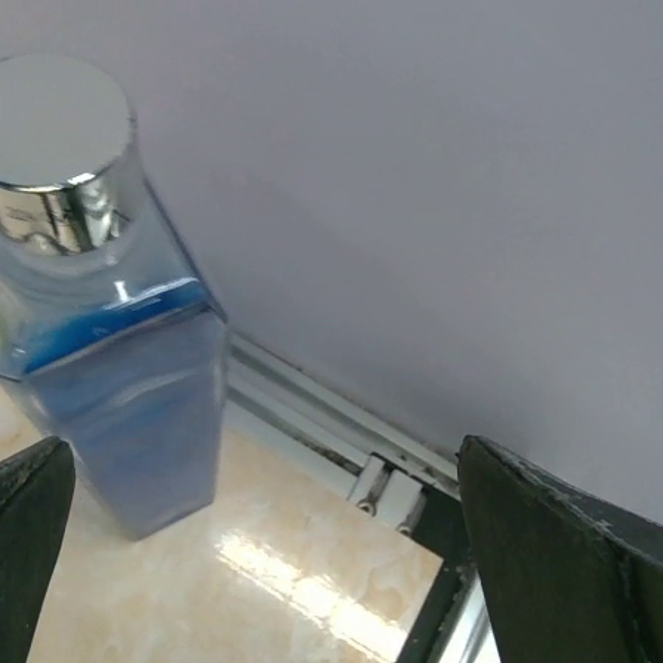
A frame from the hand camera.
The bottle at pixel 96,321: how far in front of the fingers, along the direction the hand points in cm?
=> around 2.6 centimeters
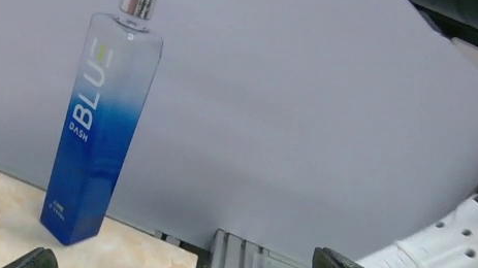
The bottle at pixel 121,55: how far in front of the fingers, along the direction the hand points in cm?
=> around 31.3 centimeters
